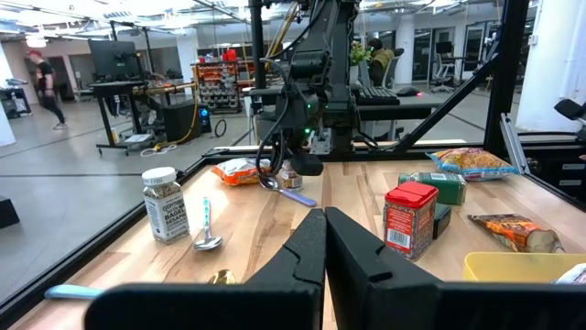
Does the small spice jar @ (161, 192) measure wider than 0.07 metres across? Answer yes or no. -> no
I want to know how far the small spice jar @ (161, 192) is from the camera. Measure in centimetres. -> 42.5 centimetres from the camera.
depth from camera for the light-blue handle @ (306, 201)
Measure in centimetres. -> That's 54.6 centimetres.
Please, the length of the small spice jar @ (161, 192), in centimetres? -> About 11.5 centimetres.
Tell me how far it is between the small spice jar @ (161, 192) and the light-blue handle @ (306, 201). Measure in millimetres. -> The distance is about 246 millimetres.
